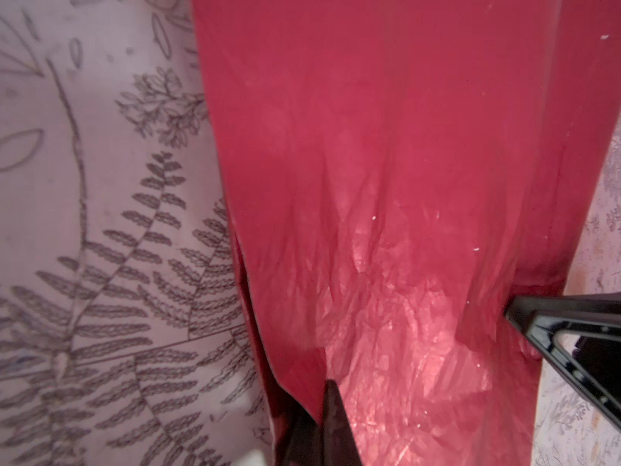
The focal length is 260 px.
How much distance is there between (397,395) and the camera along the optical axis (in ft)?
0.384

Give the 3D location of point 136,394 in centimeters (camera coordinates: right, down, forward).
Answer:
(-4.7, 4.1, 7.1)

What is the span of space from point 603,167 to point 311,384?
0.311 meters

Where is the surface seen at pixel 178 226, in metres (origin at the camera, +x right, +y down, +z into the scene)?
(-0.036, -0.001, 0.075)

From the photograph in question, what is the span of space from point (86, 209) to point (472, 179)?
5.51 inches

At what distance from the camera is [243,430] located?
84mm

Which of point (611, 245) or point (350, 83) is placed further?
point (611, 245)

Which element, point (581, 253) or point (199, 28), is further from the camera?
point (581, 253)

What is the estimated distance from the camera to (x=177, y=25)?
73 millimetres

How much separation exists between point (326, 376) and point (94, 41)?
117 millimetres

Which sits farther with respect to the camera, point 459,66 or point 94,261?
point 459,66

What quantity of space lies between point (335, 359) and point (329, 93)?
0.092m

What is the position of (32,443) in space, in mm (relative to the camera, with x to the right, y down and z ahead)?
(-65, 46, 63)

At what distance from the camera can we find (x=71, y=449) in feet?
0.216

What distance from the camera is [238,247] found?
0.083m

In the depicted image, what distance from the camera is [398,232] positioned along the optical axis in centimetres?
10.6

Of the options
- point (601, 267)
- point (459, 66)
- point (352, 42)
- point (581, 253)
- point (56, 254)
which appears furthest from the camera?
point (601, 267)

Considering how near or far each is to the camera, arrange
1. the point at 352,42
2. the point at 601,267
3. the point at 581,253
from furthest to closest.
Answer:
the point at 601,267 → the point at 581,253 → the point at 352,42

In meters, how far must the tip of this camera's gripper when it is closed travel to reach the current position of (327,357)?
0.013

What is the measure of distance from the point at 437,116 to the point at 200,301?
10.9 centimetres

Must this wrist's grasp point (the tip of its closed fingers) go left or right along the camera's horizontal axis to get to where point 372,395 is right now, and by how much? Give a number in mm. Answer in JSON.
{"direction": "right", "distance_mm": 24}

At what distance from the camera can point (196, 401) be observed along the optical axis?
3.07 inches

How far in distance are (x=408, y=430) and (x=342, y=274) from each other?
0.277 ft

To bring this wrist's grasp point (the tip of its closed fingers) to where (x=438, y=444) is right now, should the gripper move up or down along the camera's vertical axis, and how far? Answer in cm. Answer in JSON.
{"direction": "down", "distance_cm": 4.8}

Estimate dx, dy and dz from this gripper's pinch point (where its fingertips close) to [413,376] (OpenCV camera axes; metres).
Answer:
(0.046, 0.010, 0.028)

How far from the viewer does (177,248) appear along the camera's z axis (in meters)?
0.075

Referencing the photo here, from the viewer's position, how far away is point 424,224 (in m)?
0.110
